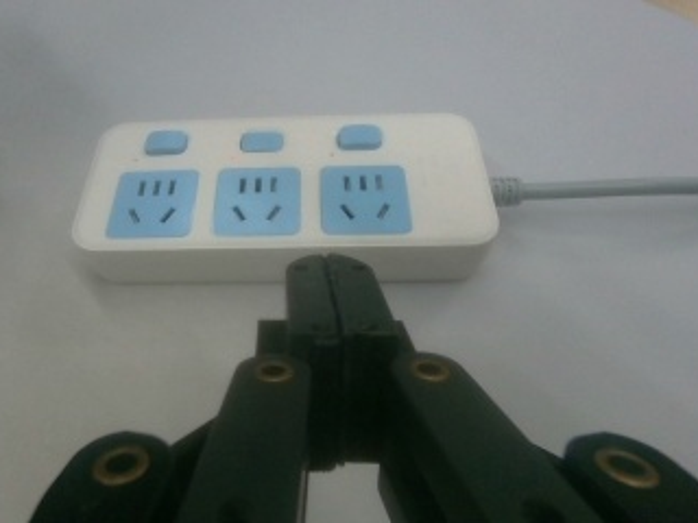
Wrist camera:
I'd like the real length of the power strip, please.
16.5cm
